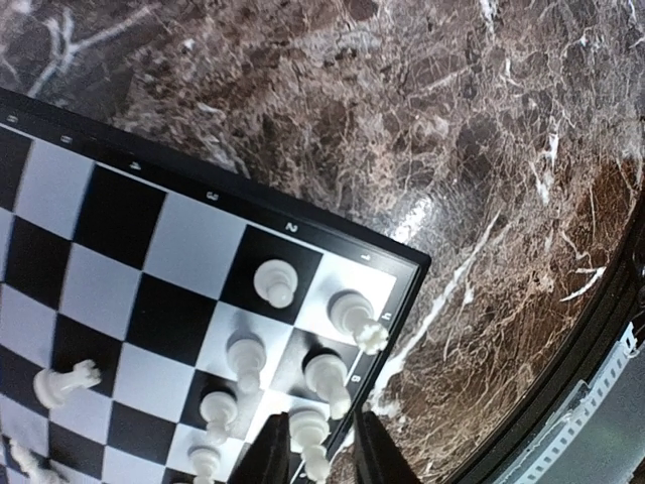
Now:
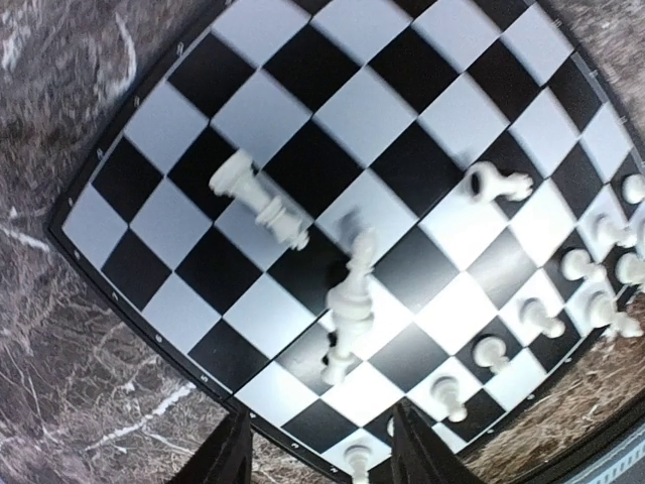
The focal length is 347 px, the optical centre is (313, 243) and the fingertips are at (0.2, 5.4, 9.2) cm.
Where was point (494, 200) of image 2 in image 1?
[78, 392]
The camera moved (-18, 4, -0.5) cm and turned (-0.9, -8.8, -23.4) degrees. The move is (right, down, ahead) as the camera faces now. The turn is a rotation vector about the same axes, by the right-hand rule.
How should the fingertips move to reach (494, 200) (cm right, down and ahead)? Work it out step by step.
Same point in image 1: (78, 392)
Lens distortion: too large to triangulate
Estimated depth ≈ 14.2 cm
Right of the camera ≈ 8.2 cm
Down from the camera ≈ -2.0 cm
Offset = (right, down, depth) − fingertips = (8.2, -2.0, 14.2) − (0.2, 5.4, 9.2) = (8.0, -7.4, 5.0) cm
Would the fingertips close on that exact spot? no
